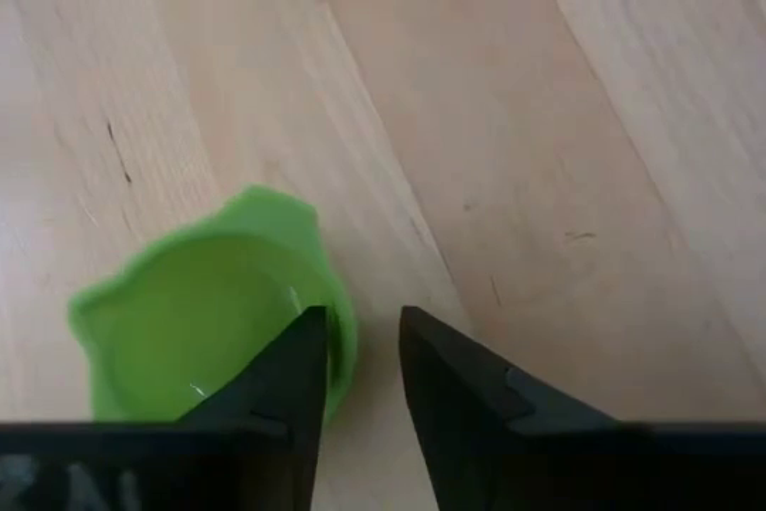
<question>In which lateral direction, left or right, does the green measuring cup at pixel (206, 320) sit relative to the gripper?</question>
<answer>Left!</answer>
